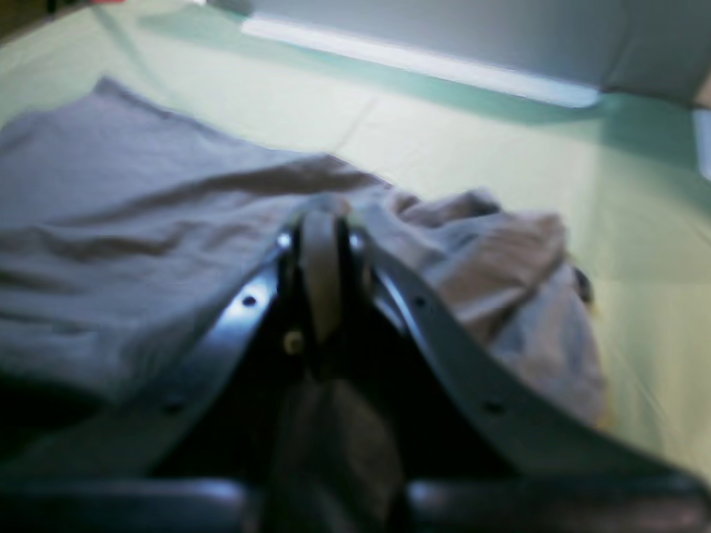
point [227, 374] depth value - 0.063 m.
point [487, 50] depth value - 0.562 m.
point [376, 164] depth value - 0.414 m.
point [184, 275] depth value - 0.322 m.
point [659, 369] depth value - 0.295 m.
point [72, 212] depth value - 0.351 m.
